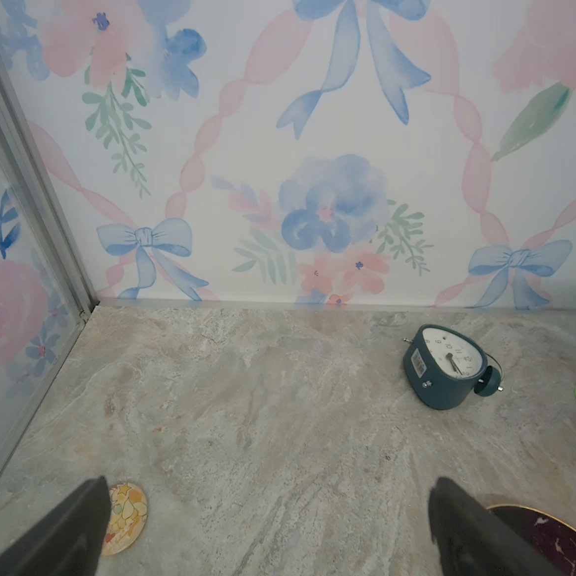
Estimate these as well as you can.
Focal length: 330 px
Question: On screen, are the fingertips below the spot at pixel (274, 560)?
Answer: No.

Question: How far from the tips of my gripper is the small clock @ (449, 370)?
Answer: The gap is 362 mm.

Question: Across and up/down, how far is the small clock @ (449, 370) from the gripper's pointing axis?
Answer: Move 215 mm right and 149 mm down.

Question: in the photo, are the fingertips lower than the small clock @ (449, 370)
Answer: Yes.

